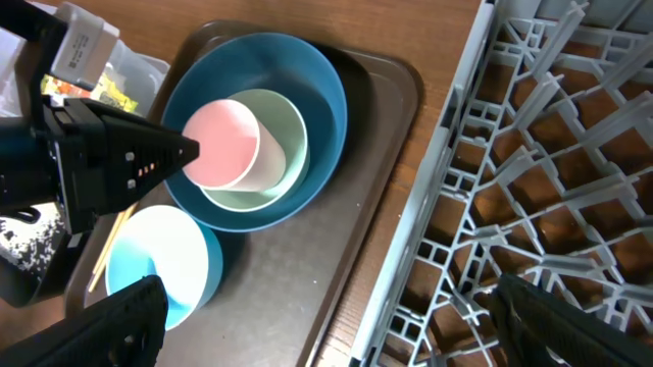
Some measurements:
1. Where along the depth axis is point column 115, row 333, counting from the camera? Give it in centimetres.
around 7.1 centimetres
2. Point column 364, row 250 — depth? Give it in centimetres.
around 30.9 centimetres
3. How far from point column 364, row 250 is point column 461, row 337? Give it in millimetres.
around 107 millimetres
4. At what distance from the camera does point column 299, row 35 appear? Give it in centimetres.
around 38.1 centimetres
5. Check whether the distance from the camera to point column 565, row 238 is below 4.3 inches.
nope
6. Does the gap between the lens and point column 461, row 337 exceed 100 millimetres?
yep
